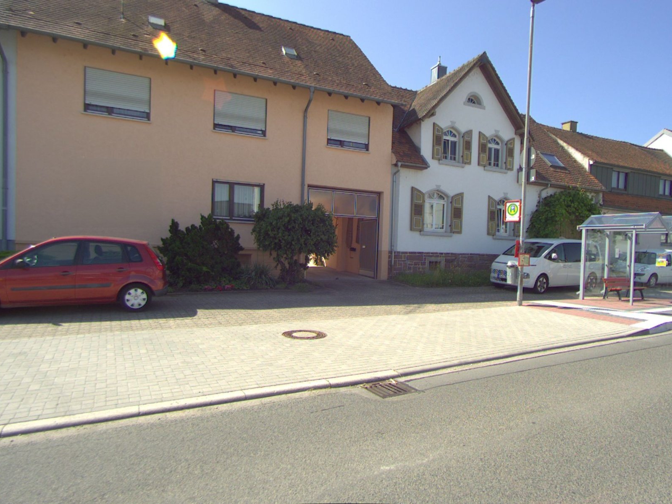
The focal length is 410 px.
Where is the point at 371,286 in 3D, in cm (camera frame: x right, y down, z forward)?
(120, 111, 1388)

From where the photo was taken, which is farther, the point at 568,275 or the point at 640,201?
the point at 640,201

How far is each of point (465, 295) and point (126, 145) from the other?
11.3 meters

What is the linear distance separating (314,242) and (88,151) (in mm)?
7094

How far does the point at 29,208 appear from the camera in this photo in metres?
11.9

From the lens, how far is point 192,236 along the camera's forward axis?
1172 centimetres

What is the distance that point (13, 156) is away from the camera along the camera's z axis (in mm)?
11725

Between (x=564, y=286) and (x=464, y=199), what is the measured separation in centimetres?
538

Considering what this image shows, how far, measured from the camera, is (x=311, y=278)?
15479mm

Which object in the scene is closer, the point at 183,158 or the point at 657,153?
the point at 183,158

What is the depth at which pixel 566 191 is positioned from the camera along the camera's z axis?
787 inches

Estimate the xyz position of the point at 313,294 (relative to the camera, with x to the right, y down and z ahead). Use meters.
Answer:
(-0.65, 1.18, 11.97)

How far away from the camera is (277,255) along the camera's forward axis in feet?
43.5

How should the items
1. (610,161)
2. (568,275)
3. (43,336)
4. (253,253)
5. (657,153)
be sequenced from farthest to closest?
(657,153) → (610,161) → (568,275) → (253,253) → (43,336)

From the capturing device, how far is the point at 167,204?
13.3m

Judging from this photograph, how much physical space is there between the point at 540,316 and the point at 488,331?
8.57ft

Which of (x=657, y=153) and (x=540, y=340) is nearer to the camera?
(x=540, y=340)

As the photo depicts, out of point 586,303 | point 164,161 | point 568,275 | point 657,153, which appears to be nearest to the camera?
point 586,303

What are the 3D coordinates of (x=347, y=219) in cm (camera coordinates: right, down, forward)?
(55, -149, 1996)

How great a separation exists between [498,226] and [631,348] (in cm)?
1269

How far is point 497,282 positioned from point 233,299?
10498 millimetres

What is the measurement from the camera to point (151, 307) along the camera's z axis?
8.99 meters

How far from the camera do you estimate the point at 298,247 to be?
12334 mm
